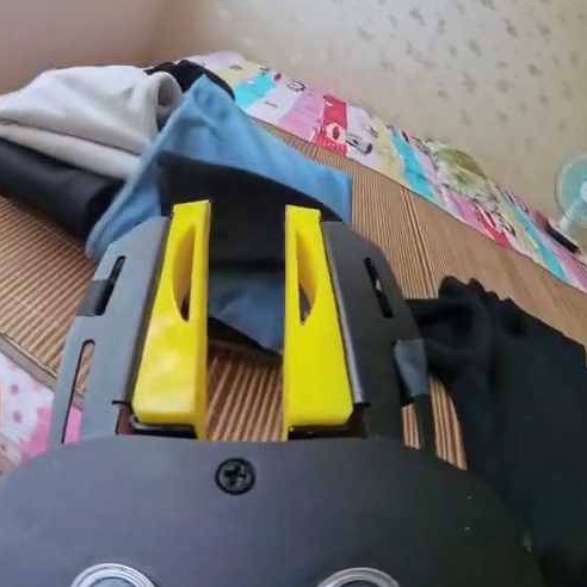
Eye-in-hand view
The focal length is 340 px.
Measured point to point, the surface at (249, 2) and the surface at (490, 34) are 1.33 m apart.
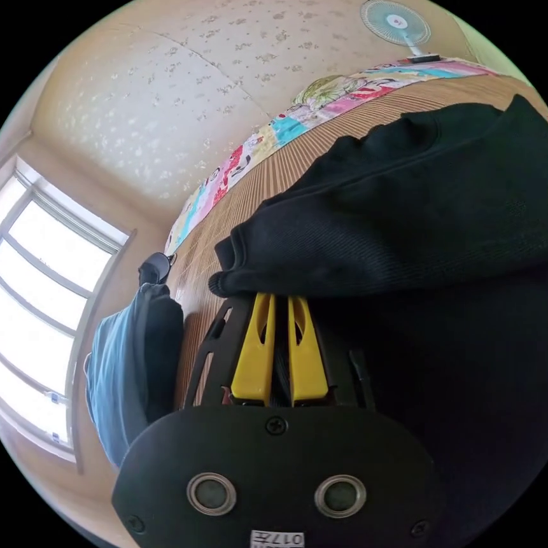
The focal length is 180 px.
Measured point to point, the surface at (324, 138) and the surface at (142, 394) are 0.62 m apart.
